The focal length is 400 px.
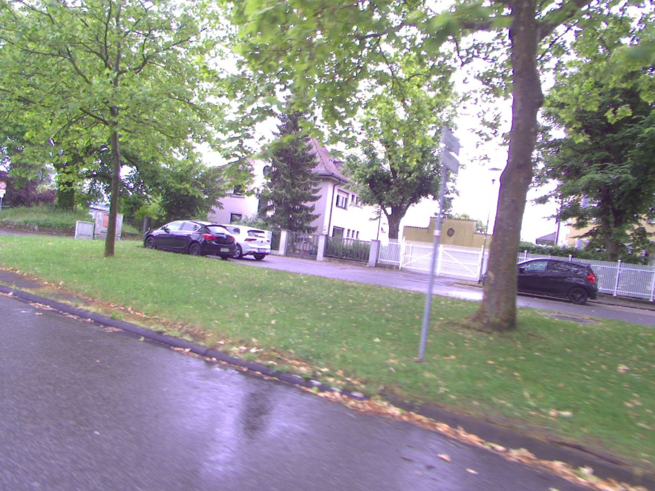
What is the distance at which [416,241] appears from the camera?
2733 cm

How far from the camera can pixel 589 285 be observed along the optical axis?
14.1m

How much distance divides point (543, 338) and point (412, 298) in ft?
11.5

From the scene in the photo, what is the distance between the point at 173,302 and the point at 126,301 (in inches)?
31.1

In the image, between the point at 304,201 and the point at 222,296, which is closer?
the point at 222,296

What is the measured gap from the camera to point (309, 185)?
29557 millimetres

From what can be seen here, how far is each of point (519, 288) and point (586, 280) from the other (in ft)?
30.5

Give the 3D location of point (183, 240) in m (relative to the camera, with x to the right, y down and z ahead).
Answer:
(-5.68, -0.19, 16.17)

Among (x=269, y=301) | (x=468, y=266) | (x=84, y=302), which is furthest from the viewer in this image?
(x=468, y=266)

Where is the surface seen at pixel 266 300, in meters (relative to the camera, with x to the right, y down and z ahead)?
(-1.24, 1.10, 8.31)

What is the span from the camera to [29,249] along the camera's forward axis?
1346cm

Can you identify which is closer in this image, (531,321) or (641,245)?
(531,321)

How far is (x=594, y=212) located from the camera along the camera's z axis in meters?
21.4

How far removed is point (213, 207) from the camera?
38.4 meters

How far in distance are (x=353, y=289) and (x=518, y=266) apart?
14.4 ft

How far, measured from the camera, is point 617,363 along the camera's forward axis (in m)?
5.67

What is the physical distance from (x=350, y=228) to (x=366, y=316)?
29.7 m

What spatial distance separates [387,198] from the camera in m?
21.9

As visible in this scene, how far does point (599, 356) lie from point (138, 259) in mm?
12852

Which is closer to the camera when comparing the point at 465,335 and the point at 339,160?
the point at 339,160

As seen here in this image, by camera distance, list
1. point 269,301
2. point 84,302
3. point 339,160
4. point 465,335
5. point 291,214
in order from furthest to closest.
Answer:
point 291,214 → point 269,301 → point 84,302 → point 465,335 → point 339,160

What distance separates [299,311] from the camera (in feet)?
24.8

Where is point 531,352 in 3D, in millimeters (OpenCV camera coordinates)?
(3042, 1536, 5897)
